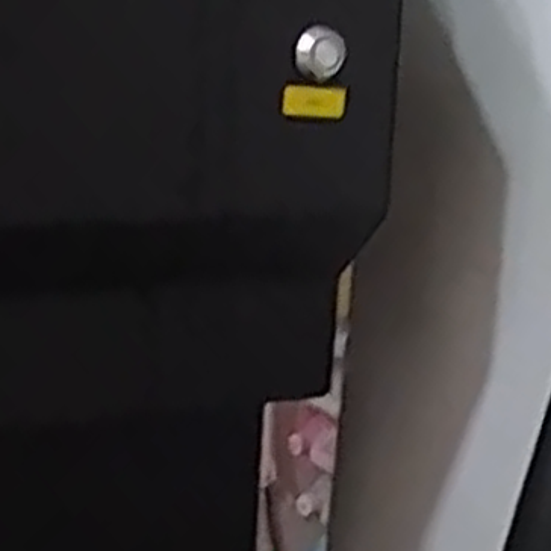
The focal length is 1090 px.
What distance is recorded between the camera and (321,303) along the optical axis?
0.718m

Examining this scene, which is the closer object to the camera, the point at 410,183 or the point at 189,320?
the point at 189,320

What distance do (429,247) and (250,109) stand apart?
0.320 m

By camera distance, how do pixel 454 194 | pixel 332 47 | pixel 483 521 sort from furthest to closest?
pixel 454 194 → pixel 483 521 → pixel 332 47

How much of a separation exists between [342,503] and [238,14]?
0.513m

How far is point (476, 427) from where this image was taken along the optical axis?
79.1cm

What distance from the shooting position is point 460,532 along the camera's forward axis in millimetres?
797

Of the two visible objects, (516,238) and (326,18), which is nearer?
(326,18)

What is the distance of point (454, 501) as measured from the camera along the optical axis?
81.5 centimetres

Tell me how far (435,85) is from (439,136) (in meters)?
0.044

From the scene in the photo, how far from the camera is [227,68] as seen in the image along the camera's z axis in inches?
24.33

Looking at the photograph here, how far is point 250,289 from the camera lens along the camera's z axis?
694 millimetres

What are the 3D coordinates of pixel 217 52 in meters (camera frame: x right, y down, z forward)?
(-0.033, -0.127, 0.611)

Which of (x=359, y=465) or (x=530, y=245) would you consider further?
(x=359, y=465)

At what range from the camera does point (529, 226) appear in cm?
74.4

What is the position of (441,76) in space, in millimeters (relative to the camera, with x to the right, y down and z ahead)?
(128, -154, 847)

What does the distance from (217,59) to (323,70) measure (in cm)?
6.2

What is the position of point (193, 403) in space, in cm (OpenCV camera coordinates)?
(-5.5, 8.5, 72.6)

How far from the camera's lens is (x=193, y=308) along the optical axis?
0.685m

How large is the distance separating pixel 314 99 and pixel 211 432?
25.0cm

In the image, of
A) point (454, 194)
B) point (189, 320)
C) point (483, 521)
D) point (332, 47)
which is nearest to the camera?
point (332, 47)

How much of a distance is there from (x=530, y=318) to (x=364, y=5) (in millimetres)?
244

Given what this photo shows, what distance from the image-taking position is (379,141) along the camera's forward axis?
66.3 cm
